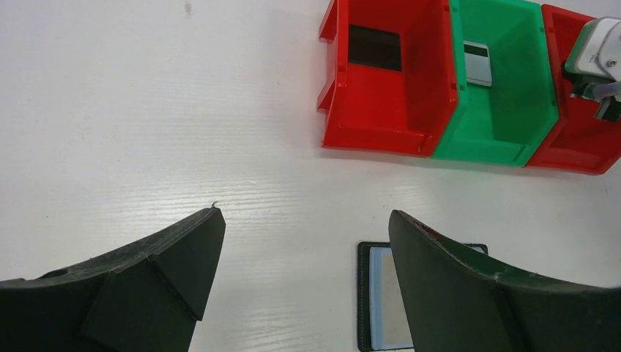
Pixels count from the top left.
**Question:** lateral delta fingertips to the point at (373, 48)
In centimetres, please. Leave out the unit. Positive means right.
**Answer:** 7.2

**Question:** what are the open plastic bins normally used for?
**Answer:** They're for storing and sorting small parts or items.

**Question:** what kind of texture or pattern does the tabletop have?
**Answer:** faint wood-like grain streaks

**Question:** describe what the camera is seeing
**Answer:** Two dark gripper fingers over a pale tabletop, with a row of red and green plastic bins at the top right and a dark-edged flat item partly hidden behind the right finger.

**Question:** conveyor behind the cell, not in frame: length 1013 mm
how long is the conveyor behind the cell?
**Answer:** 1013 mm

